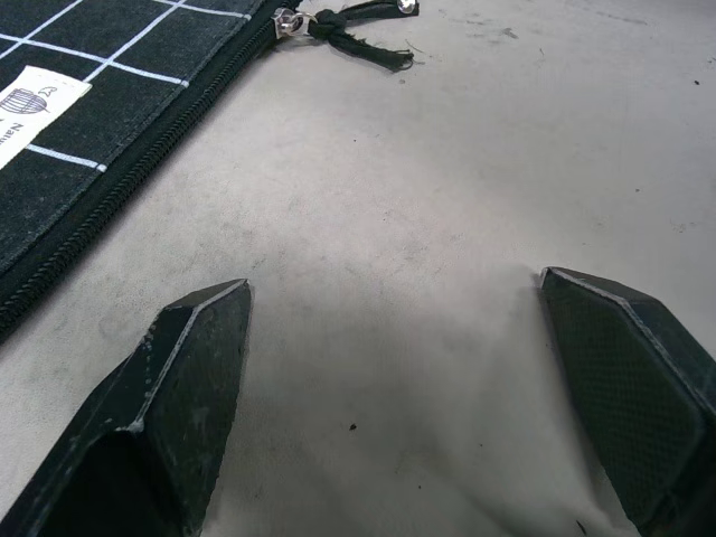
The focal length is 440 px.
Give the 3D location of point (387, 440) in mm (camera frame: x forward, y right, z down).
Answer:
(89, 6, 35)

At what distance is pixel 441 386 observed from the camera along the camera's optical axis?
0.310 feet

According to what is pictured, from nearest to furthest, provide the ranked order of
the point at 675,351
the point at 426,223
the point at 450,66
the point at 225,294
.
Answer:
the point at 675,351 < the point at 225,294 < the point at 426,223 < the point at 450,66

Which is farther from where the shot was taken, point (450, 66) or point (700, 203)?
point (450, 66)

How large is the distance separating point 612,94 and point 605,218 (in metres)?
0.056

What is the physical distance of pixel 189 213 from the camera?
0.391 feet

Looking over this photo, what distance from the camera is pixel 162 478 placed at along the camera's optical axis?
6.0cm

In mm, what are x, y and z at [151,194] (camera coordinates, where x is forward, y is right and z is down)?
(124, -58, -22)

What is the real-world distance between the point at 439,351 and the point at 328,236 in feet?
0.137

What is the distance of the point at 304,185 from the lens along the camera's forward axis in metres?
0.126

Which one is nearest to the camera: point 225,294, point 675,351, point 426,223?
point 675,351

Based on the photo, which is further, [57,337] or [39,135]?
[39,135]

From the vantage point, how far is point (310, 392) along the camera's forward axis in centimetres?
9.3

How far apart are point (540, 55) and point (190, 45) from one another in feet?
0.402

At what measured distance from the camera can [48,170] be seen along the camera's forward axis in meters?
0.113

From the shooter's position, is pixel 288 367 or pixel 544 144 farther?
pixel 544 144

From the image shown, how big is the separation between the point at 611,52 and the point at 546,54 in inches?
0.93

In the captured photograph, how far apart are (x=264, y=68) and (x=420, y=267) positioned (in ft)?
0.317

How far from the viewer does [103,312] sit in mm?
101

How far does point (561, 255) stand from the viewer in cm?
11.1

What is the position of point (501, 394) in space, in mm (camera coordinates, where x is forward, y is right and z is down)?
(93, 31, 26)

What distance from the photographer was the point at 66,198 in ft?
0.357

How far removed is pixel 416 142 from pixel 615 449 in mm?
94
